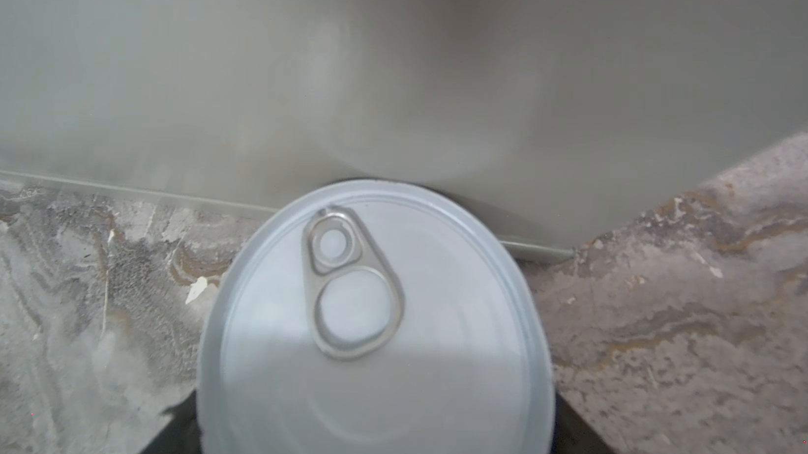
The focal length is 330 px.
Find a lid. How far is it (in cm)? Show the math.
Location: (375, 364)
Opposite edges: (204, 332), (543, 332)
Apparent span = 543 - 204 = 339 px
True span ≈ 7.9 cm
Depth = focal length * true span / apparent span = 330 * 7.9 / 339 = 7.7 cm
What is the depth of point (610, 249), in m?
0.126
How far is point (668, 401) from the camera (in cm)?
10.8
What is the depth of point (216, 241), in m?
0.161
